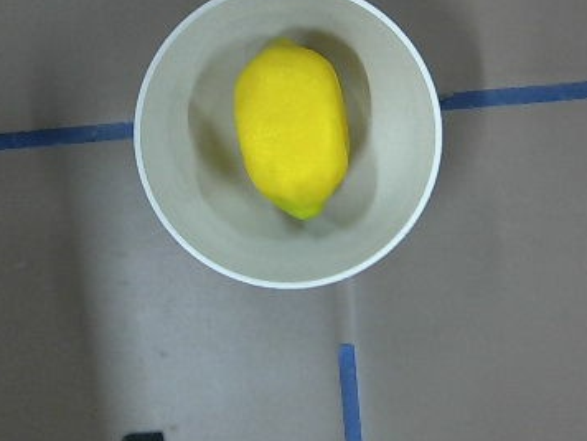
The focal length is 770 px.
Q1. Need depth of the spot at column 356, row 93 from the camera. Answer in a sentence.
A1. It's 0.439 m away.

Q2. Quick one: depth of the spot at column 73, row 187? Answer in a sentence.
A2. It's 0.463 m away.

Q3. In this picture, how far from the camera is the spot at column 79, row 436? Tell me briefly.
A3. Roughly 0.484 m.

